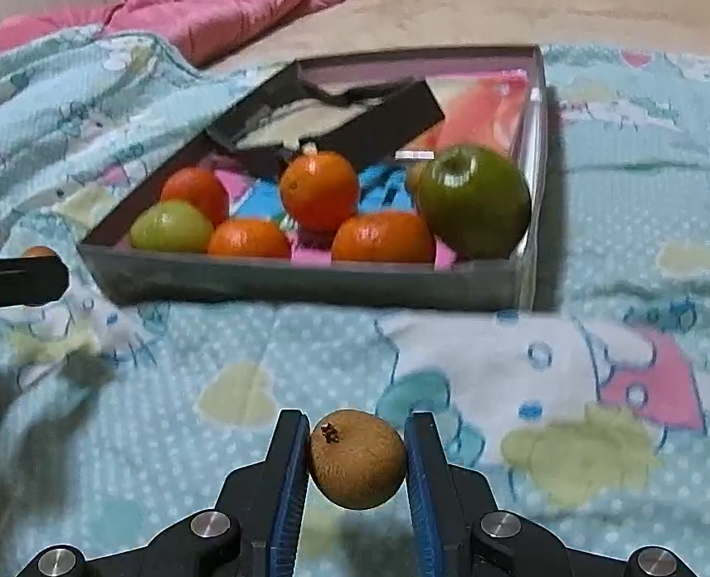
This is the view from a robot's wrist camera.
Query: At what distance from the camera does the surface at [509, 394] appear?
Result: ~14.6 centimetres
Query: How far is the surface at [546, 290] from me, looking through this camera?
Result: ~19.7 centimetres
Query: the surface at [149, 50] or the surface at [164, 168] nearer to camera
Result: the surface at [164, 168]
